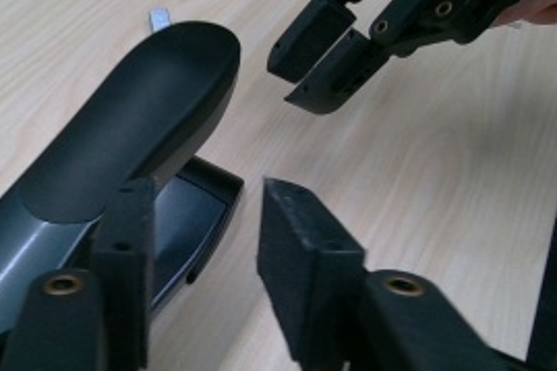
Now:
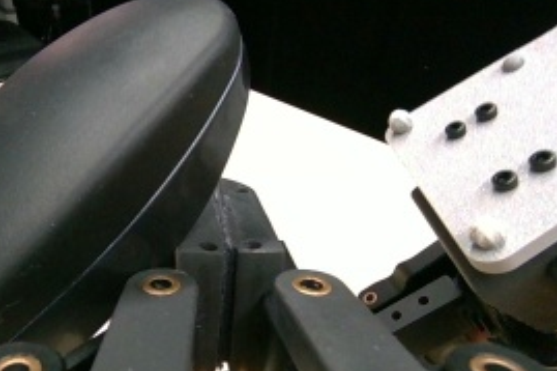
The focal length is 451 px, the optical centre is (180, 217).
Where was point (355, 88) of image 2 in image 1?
out of view
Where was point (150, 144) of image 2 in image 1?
moved
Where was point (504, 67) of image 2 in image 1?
out of view
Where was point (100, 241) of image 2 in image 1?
moved
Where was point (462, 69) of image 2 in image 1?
out of view
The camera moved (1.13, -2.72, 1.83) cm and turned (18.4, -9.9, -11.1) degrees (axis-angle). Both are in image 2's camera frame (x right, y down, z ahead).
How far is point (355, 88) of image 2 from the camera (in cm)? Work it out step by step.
In image 1: out of view, so can't triangulate
Estimated depth ≈ 104.5 cm
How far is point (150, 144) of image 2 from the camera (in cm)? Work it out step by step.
In image 1: it moved, so can't triangulate
Estimated depth ≈ 7.4 cm
